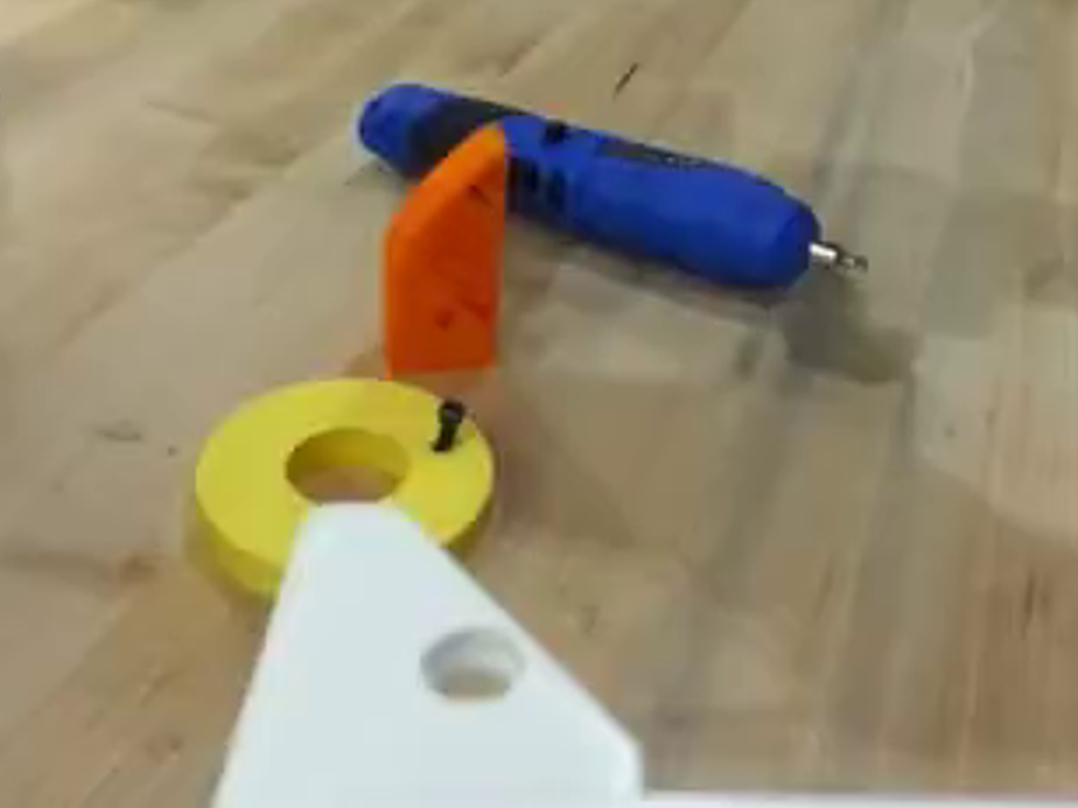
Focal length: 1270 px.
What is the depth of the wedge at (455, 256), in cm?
43.1
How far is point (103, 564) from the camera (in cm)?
36.6
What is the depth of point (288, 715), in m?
0.120
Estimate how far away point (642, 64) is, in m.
0.704
